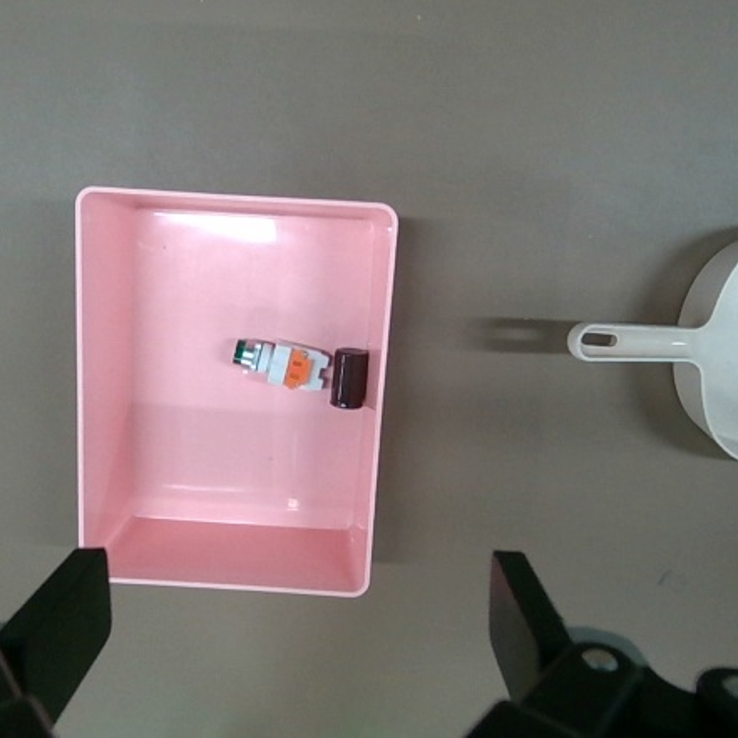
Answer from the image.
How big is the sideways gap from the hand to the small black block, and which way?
Right by 17 mm
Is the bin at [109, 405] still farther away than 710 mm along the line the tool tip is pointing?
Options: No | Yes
No
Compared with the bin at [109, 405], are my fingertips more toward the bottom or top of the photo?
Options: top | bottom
bottom
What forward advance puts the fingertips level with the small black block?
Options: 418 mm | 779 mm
418 mm
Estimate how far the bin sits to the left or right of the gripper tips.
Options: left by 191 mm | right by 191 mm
left by 191 mm
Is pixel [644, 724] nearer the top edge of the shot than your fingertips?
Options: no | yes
no
